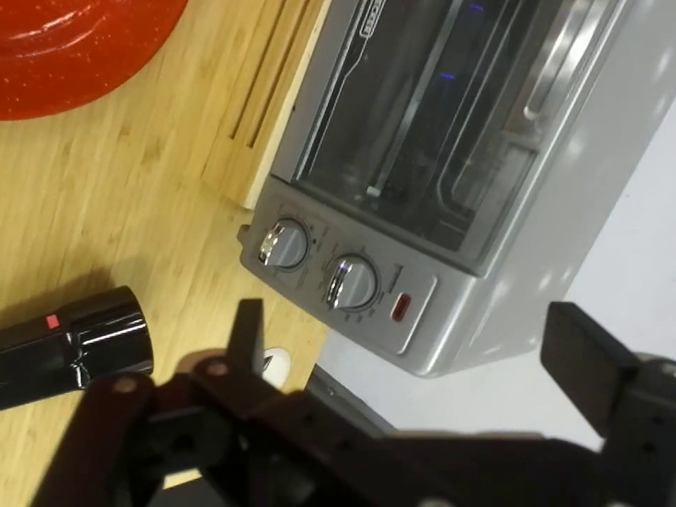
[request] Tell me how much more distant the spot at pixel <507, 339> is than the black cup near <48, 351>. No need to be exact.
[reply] 8 centimetres
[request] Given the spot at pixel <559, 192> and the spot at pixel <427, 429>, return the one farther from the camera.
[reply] the spot at pixel <427, 429>
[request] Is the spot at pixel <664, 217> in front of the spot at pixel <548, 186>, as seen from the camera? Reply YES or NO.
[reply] NO
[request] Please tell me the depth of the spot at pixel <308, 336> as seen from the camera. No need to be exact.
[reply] 68 centimetres
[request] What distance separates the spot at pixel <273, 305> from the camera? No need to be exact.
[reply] 60 centimetres
